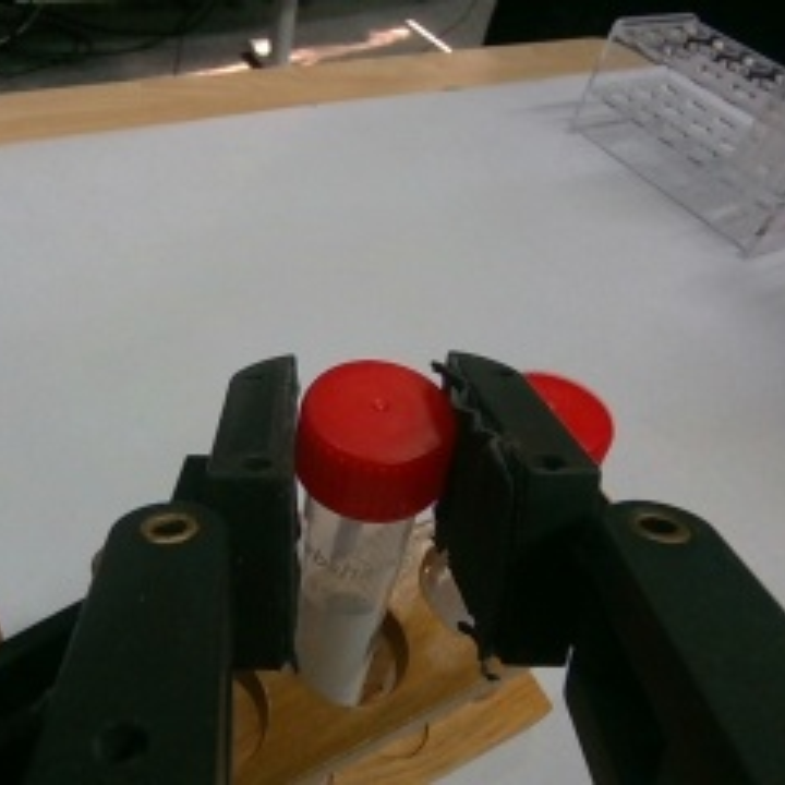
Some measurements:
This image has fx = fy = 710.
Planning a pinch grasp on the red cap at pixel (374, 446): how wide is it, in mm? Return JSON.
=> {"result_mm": 18}
